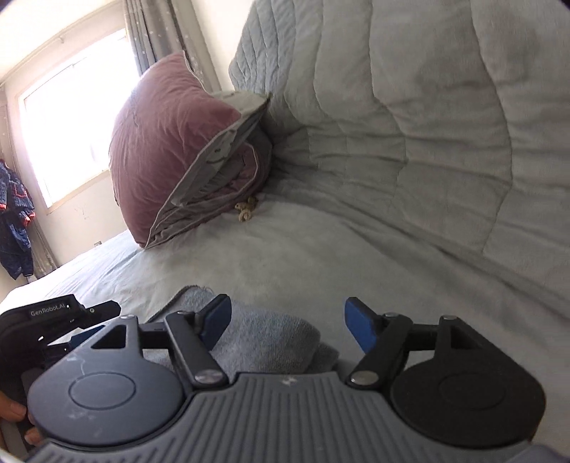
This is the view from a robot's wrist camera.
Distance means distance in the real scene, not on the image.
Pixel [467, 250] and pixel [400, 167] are 128 mm apart.
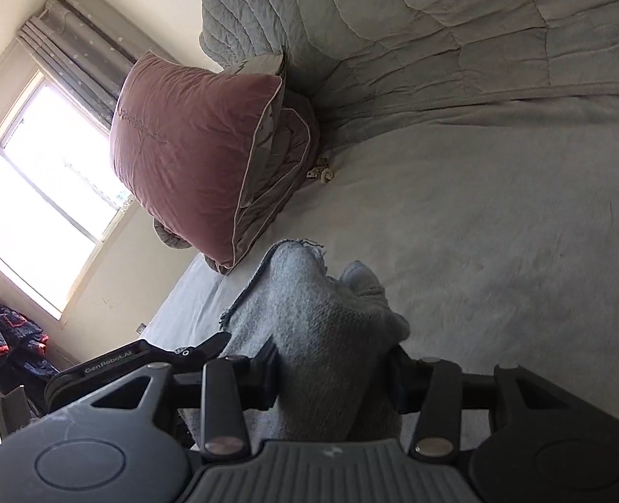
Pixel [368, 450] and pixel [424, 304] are 263 mm apart.
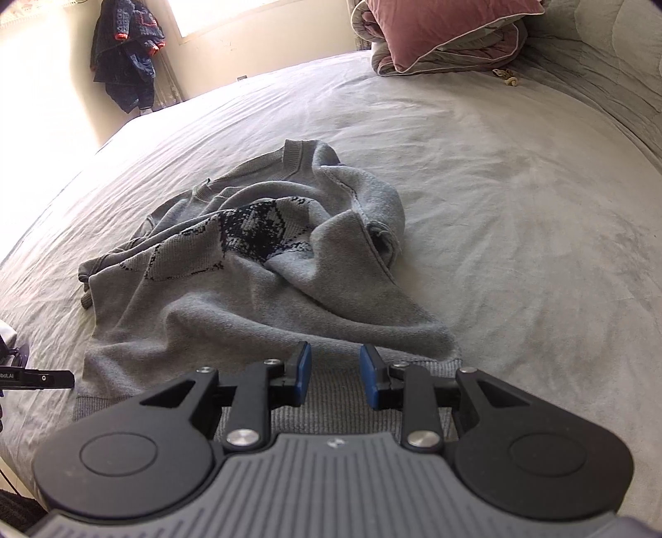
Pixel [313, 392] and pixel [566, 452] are 155 mm apart.
